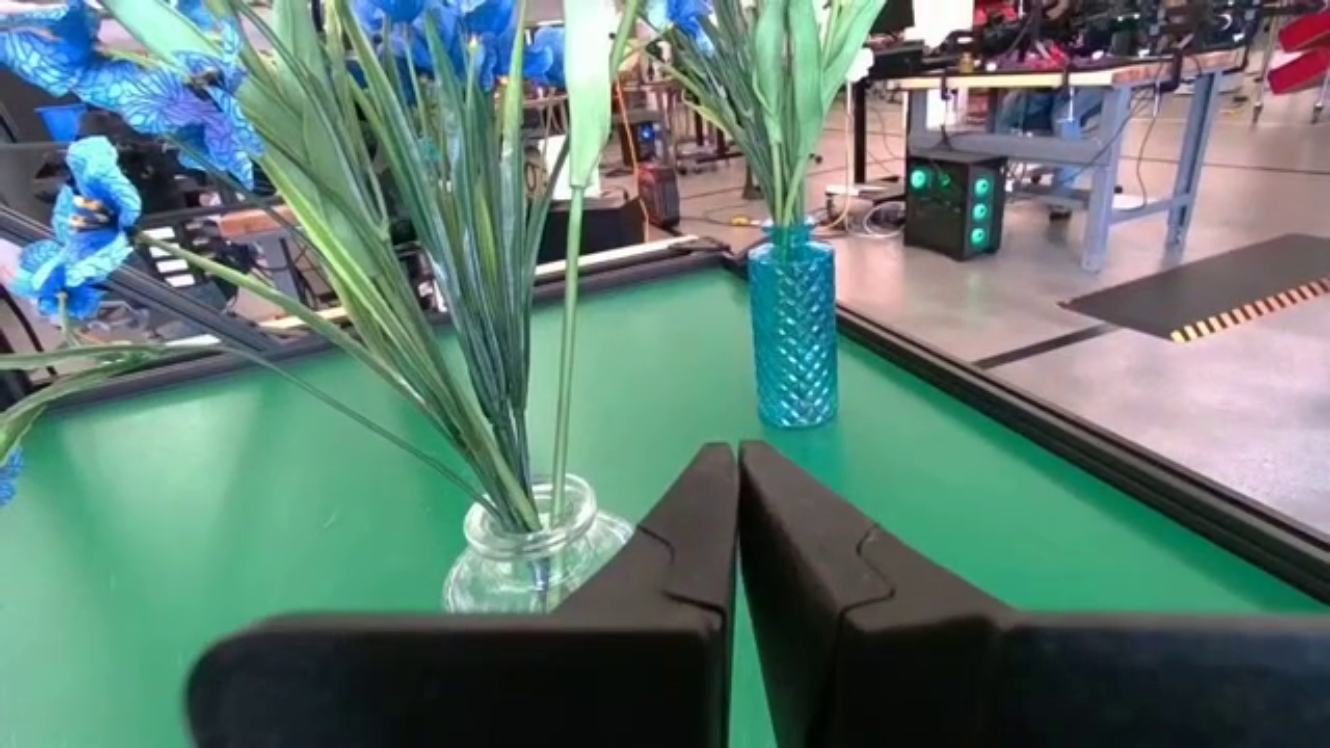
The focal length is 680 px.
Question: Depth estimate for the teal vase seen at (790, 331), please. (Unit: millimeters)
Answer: 432 mm

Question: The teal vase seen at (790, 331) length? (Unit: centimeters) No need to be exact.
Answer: 13 cm

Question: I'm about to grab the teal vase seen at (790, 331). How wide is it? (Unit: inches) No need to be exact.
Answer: 2 in

